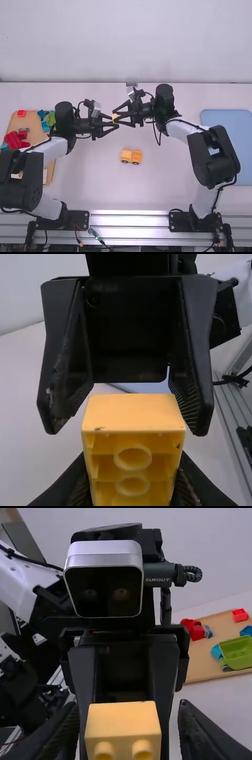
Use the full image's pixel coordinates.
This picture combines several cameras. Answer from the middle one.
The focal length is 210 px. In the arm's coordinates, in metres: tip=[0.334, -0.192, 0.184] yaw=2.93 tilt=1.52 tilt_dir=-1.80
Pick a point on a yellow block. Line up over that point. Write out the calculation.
Yellow block: pixel (134, 412)
Spot straight below the gripper: (132, 456)
Error right in the image ≈ -0.009 m
Error up in the image ≈ -0.008 m, ignoring height (the point only appears above the landing spot because of the viewpoint)
Image right, in the arm's axes = (cos(yaw), sin(yaw)) = (cos(2.93), sin(2.93)) = (-0.978, 0.210)
Image up, in the arm's axes = (-sin(yaw), cos(yaw)) = (-0.210, -0.978)
Move = error right × image right + error up × image up = -0.009 × (-0.978, 0.210) + (-0.008) × (-0.210, -0.978) = (0.010, 0.006) m
Target = tip + move = (0.334, -0.192) + (0.010, 0.006) = (0.344, -0.186) m
Length of the move = √(0.010² + 0.006²) = 0.012 m
Lined up to begin with (within 0.02 m)? 0.012 < 0.02, so yes
